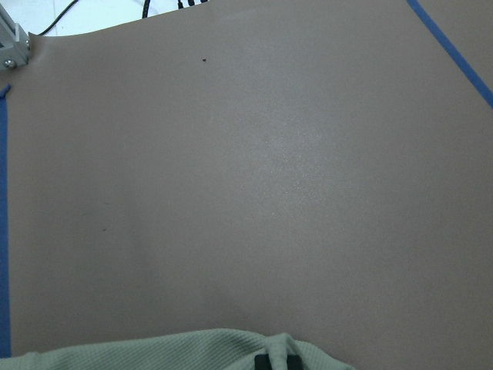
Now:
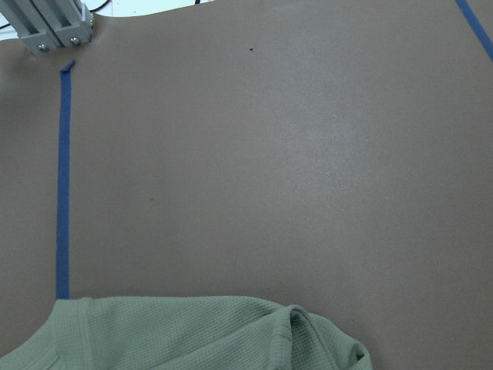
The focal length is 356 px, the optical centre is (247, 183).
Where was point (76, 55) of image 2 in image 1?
[12, 79]
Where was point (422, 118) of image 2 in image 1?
[387, 116]
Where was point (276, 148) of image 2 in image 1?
[240, 160]
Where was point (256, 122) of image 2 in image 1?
[215, 134]
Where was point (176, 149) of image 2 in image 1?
[129, 171]
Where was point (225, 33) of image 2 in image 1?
[175, 45]
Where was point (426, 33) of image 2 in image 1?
[381, 32]
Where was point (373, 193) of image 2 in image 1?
[347, 199]
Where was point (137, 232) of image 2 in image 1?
[89, 268]
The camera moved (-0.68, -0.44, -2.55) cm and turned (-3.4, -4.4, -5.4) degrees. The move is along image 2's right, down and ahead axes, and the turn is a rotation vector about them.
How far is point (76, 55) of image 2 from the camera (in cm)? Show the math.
Same point in image 1: (12, 79)
Lens distortion: small
Corrected for the turn = (12, 79) rotated by (3.4, 4.4, 5.4) degrees = (56, 41)
Shift in x = 56 - 76 = -20 px
Pixels from centre = 56 - 247 = -191 px
Depth = (focal length * move right - pixels from centre * move ahead) / shift = (356 * (-0.68) - (-191) * (-2.55)) / (-20) = (-242.08 - 487.05) / (-20) = -729.13 / (-20) = 36.5 cm
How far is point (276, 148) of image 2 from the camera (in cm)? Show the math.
Same point in image 1: (240, 160)
Lens distortion: small
Corrected for the turn = (240, 160) rotated by (3.4, 4.4, 5.4) degrees = (271, 139)
Shift in y = 139 - 148 = -9 px, too small to triangulate
Depth: about 30.4 cm
